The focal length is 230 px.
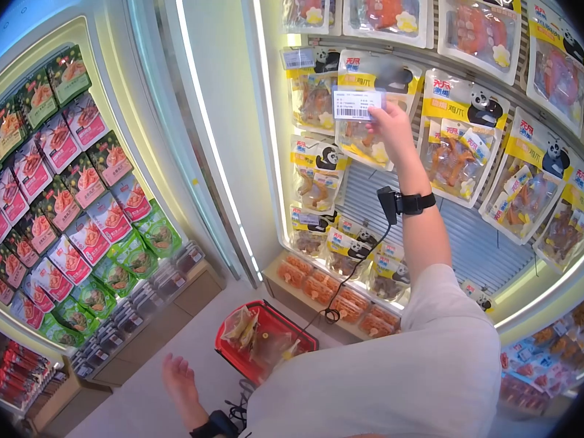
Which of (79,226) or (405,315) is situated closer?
(405,315)

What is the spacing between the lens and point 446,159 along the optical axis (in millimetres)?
428

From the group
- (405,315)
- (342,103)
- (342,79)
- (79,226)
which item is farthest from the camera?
(79,226)

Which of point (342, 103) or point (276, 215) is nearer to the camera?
point (342, 103)

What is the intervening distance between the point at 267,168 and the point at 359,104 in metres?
0.595

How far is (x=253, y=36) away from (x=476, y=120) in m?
0.648

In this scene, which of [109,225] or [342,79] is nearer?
[342,79]

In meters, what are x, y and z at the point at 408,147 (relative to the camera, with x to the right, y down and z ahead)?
(0.197, -0.119, 0.328)

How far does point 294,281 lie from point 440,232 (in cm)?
93.1

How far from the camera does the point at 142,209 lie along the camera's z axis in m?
1.042

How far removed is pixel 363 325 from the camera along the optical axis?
98.9 centimetres

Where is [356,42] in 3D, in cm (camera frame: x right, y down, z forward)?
(18.9, -49.6, 47.3)

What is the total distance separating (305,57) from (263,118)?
27.4cm

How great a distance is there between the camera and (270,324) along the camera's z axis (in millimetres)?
1373

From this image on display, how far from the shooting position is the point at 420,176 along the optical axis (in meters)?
0.338

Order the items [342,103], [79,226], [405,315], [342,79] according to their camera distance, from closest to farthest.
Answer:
1. [405,315]
2. [342,103]
3. [342,79]
4. [79,226]

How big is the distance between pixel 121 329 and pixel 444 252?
1.638 metres

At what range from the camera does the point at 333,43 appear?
0.515m

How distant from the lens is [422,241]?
0.352 m

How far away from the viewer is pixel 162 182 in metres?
1.206

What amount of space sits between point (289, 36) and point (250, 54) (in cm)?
20.8

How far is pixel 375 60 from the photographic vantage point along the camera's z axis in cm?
42.3

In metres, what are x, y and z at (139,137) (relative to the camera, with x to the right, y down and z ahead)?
(-0.776, -0.412, 0.900)
